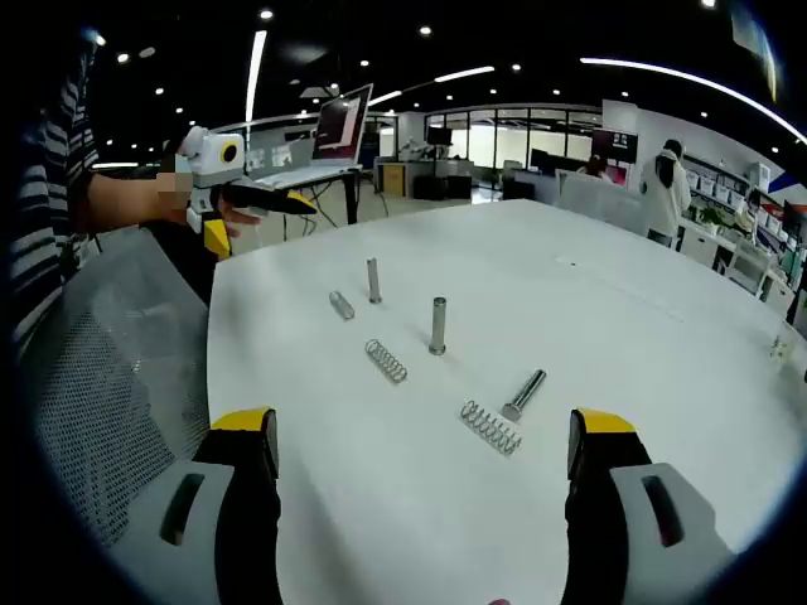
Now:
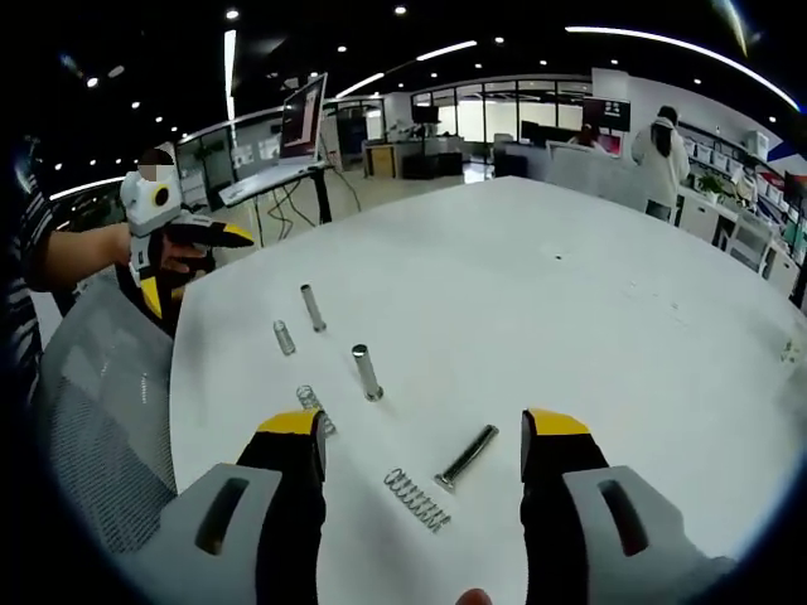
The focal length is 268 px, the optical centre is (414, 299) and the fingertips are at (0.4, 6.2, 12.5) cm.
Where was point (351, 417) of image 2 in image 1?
[419, 366]
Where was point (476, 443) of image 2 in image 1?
[531, 383]
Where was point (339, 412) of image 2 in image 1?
[408, 362]
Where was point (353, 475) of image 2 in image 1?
[430, 410]
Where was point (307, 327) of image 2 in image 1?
[362, 299]
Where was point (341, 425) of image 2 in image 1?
[411, 371]
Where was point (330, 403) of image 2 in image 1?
[400, 355]
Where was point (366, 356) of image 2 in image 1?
[444, 307]
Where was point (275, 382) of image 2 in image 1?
[339, 340]
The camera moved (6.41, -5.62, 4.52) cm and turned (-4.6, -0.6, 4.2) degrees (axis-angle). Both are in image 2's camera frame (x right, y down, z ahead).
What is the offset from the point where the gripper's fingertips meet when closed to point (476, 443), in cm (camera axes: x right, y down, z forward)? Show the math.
Same point in image 1: (531, 383)
Lens distortion: too large to triangulate
Depth ≈ 17.1 cm
Right of the camera ≈ 4.6 cm
Down from the camera ≈ 10.5 cm
From the fingertips = (right, down, depth) − fingertips = (4.6, 10.5, 17.1) − (0.4, 6.2, 12.5) = (4.2, 4.3, 4.6) cm
Between the fingers? no
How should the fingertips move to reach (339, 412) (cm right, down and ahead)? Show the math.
Same point in image 1: (408, 362)
Lens distortion: too large to triangulate
Depth ≈ 20.7 cm
Right of the camera ≈ -6.3 cm
Down from the camera ≈ 9.7 cm
From the fingertips = (right, down, depth) − fingertips = (-6.3, 9.7, 20.7) − (0.4, 6.2, 12.5) = (-6.7, 3.5, 8.2) cm
Between the fingers? no
